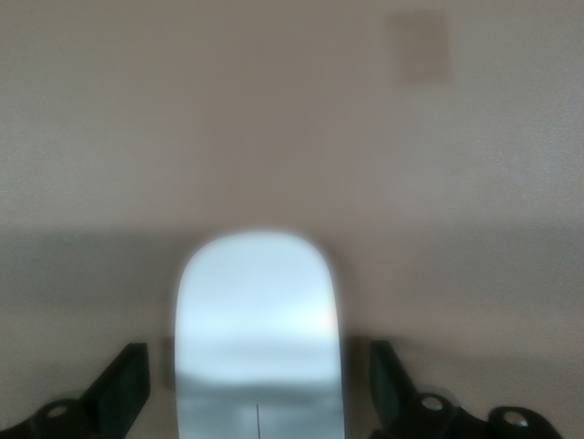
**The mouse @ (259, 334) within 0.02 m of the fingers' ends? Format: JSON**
{"estimate": false}

